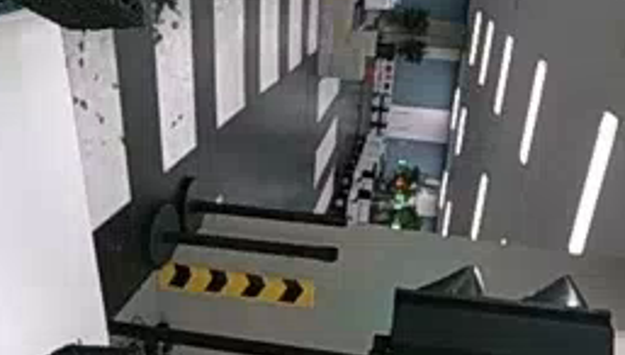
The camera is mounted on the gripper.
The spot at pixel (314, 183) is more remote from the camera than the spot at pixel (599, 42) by 10.1 feet.
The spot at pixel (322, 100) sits 23.4 feet from the camera.
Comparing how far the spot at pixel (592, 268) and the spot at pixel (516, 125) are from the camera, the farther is the spot at pixel (516, 125).
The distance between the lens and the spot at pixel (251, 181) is 13.7 feet.
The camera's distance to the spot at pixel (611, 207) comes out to 12.0 feet.
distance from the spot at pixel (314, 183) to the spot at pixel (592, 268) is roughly 15.7 feet
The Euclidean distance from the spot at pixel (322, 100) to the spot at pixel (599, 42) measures 12.0 feet.
